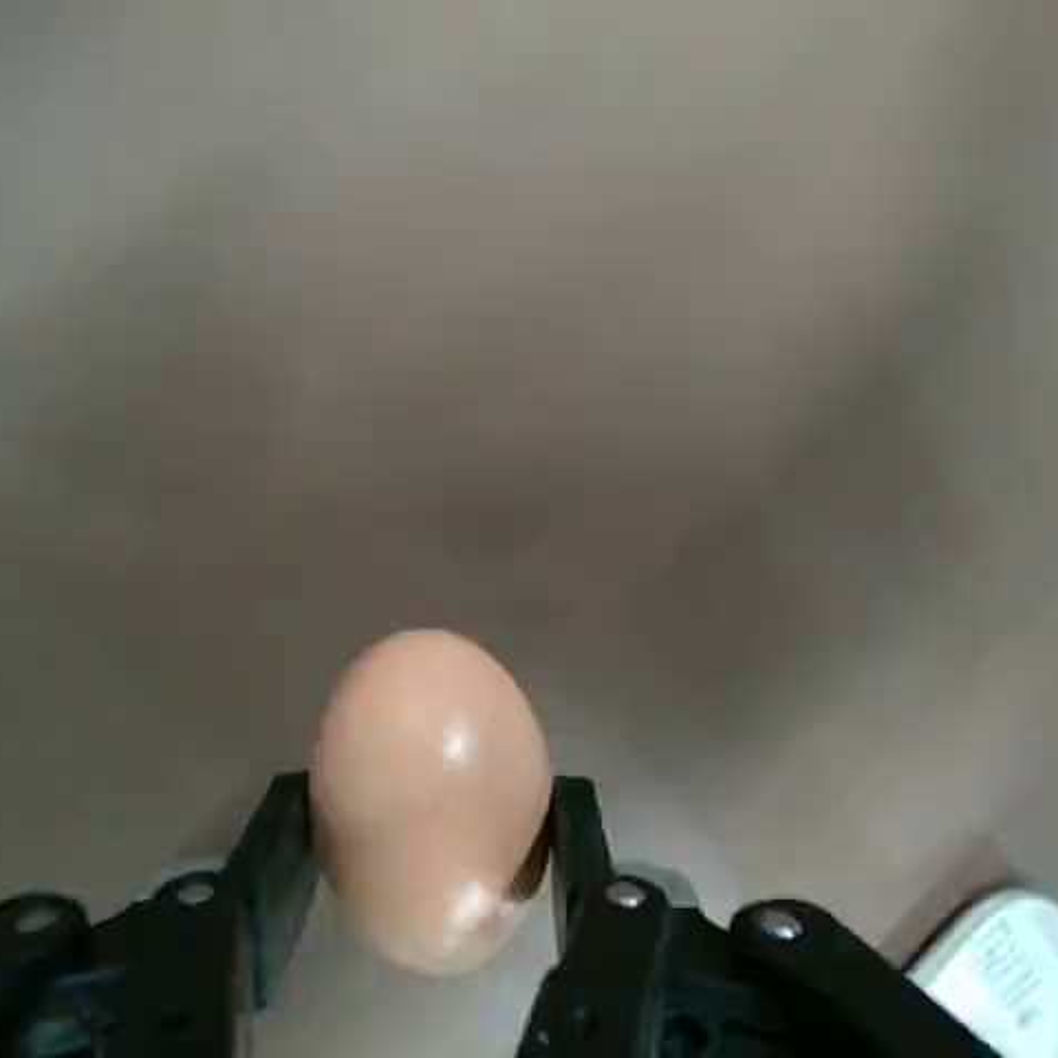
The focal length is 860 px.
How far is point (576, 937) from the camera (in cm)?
9.7
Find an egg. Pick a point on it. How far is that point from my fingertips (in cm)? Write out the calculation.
Where the fingertips would meet: pixel (436, 818), depth ≈ 15.6 cm
Egg: pixel (430, 765), depth ≈ 14.3 cm
Ahead = object depth - fingertip depth = 14.3 - 15.6 = -1.3 cm
Right of the fingertips ≈ 0.0 cm
Down from the fingertips ≈ -1.3 cm
Distance = sqrt(ahead^2 + right^2 + down^2) = sqrt((-1.3)^2 + 0.0^2 + (-1.3)^2) = 1.8 cm
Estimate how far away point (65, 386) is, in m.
0.186
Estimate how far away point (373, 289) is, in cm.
20.6
